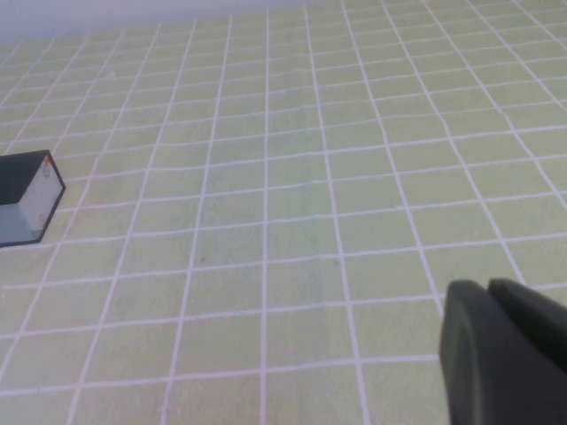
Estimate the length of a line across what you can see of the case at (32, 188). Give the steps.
Real span ≈ 7.2 cm
Opposite edges: (32, 151), (32, 243)
Apparent span = 243 - 151 = 92 px
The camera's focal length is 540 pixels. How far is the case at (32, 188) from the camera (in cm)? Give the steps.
Distance from the camera = focal length × real span / apparent span = 540 × 7.2 / 92 = 42.3 cm
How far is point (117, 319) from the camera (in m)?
0.321
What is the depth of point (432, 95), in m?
0.494
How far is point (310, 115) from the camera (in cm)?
48.4
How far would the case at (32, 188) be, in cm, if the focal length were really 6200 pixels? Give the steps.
Distance from the camera = focal length × real span / apparent span = 6200 × 7.2 / 92 = 485.2 cm
